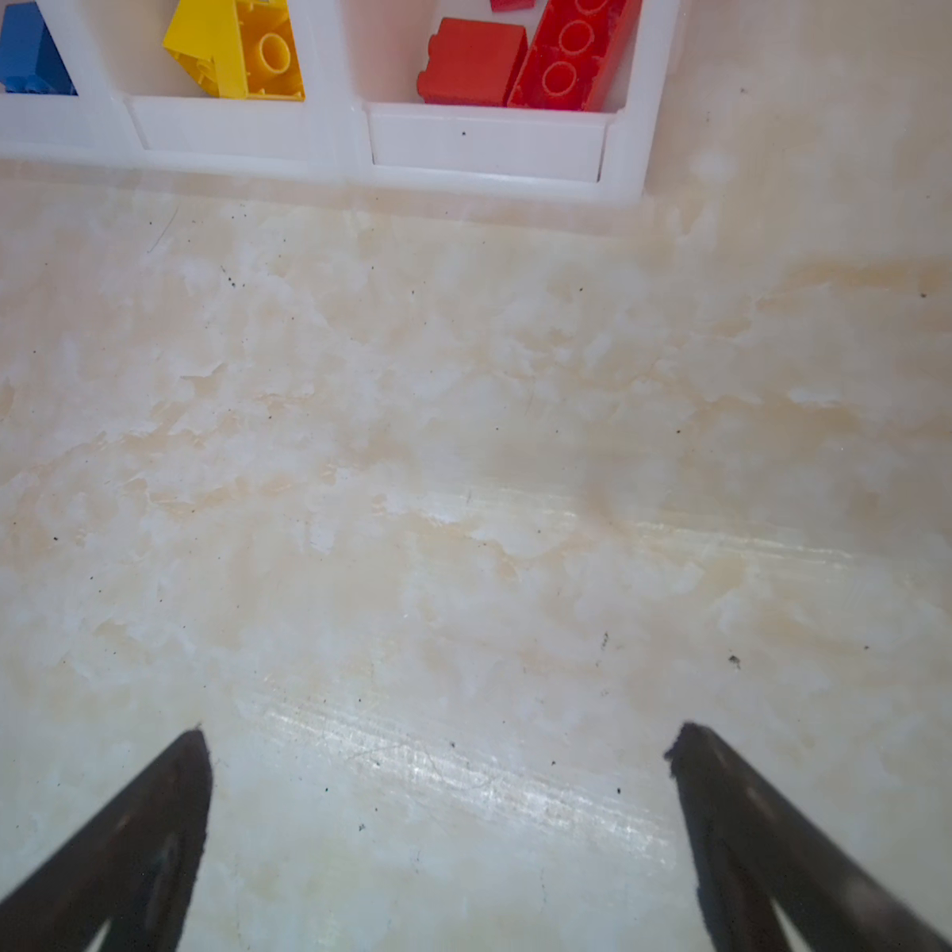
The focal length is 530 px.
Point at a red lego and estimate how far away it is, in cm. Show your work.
Position in the image: (469, 74)
Edges: (429, 59), (519, 69)
Size in the image = √((519 − 429)² + (69 − 59)²) = 91 px
Physical size ≈ 4.0 cm
Distance from the camera = focal length × physical size / size in the image = 530 × 4.0 / 91 = 23.3 cm
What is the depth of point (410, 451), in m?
0.238
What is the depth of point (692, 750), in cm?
8.9
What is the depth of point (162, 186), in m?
0.292
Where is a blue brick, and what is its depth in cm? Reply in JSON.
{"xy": [30, 67], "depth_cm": 27.8}
